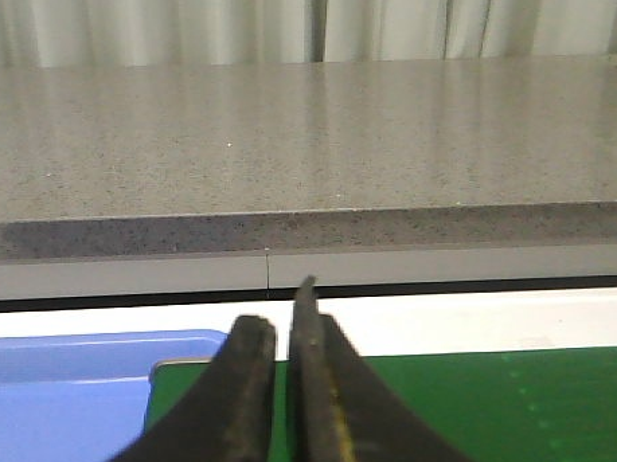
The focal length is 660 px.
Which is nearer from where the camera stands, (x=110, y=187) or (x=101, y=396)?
(x=101, y=396)

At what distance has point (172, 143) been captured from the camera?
774mm

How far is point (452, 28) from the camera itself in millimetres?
1139

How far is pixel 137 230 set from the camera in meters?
0.594

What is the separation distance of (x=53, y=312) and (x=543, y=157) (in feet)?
1.728

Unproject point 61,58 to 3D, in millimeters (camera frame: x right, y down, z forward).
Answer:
(-429, -300, 1125)

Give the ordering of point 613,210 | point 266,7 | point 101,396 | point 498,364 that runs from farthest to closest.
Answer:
1. point 266,7
2. point 613,210
3. point 101,396
4. point 498,364

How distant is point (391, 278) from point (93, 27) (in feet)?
2.520

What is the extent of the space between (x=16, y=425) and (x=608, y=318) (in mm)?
502

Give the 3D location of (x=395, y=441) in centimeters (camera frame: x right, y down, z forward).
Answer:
(1.0, 2.4, 7.7)

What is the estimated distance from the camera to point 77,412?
0.499 metres

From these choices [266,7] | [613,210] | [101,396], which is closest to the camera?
[101,396]

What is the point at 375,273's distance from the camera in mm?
636

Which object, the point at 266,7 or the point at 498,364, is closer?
the point at 498,364

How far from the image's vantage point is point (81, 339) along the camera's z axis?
0.531m

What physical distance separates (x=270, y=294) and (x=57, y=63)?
717 mm

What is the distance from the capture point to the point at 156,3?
1089mm

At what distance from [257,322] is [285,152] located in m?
0.640

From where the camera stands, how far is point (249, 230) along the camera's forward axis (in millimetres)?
602

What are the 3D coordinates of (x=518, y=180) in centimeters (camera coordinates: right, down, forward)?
(20.7, -5.0, 66.0)

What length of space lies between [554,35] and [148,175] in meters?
0.838

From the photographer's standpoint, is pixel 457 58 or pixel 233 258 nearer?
pixel 233 258

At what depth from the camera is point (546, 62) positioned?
1.142 m
